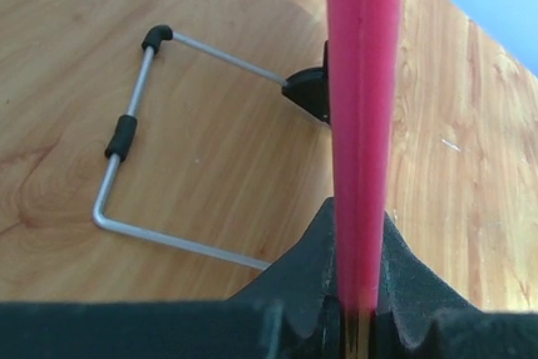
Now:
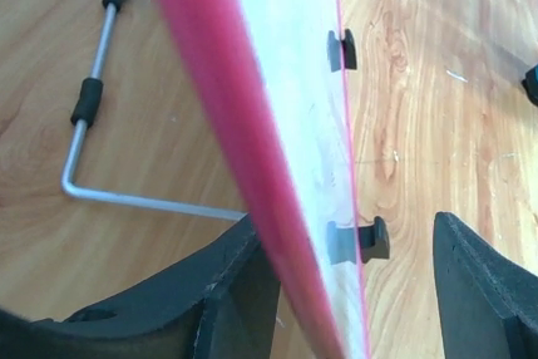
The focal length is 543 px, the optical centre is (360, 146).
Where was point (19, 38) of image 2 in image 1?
[63, 72]
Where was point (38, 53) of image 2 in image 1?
[79, 87]
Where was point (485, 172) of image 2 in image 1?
[475, 238]
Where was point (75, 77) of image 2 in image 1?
[111, 113]
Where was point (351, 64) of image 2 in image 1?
hidden
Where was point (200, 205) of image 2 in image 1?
[217, 244]
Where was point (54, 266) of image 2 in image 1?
[82, 290]
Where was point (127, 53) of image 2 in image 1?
[158, 95]
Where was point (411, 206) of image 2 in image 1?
hidden
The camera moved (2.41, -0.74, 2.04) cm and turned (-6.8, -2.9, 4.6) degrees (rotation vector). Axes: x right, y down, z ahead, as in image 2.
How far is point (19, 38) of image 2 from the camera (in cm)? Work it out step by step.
Match in image 1: (63, 72)
Lens distortion: small
Corrected for the turn = (63, 72) rotated by (6.8, 2.9, -4.6) degrees = (85, 31)
Shift in x = 85 − 19 = 66 px
Pixels from centre = 85 − 360 = -275 px
Depth = (focal length × move right − pixels from centre × move ahead) / shift = (543 × 2.41 − (-275) × 2.04) / 66 = (1308.63 − (-561)) / 66 = 1869.63 / 66 = 28.3 cm
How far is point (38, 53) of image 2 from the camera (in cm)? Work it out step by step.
Match in image 1: (79, 87)
Lens distortion: small
Corrected for the turn = (79, 87) rotated by (6.8, 2.9, -4.6) degrees = (102, 45)
Shift in x = 102 − 38 = 64 px
Pixels from centre = 102 − 360 = -258 px
Depth = (focal length × move right − pixels from centre × move ahead) / shift = (543 × 2.41 − (-258) × 2.04) / 64 = (1308.63 − (-526.32)) / 64 = 1834.95 / 64 = 28.7 cm
